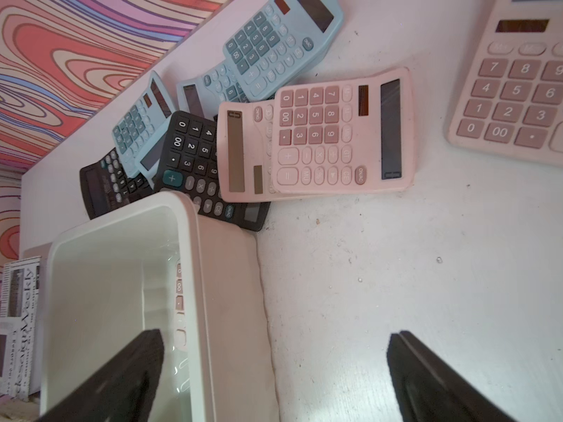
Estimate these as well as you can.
Prompt: Suppose the newspaper at (15, 333) is pushed on its left side, camera view. Does it slide toward the black calculator at (187, 173)?
Response: yes

Prompt: Using a depth slice that isolates whichever of the newspaper at (15, 333) and the black calculator at (187, 173) is nearer, would the slice contain the black calculator at (187, 173)?
Response: yes

Prompt: Suppose a hand passes sideways just in front of the lens, blocking the pink calculator at (344, 134) earlier than the newspaper at (15, 333). From which side, right or left, did it enter?
Response: right

Prompt: Wiping the photo from its left edge toward its right edge, which gets reached sooner, the black calculator at (187, 173) or the pink calculator at (344, 134)?
Response: the black calculator

Prompt: Someone ordered these by distance from the lens, farthest first: the newspaper at (15, 333), then the black calculator at (187, 173). Is that correct or wrong?
Response: correct

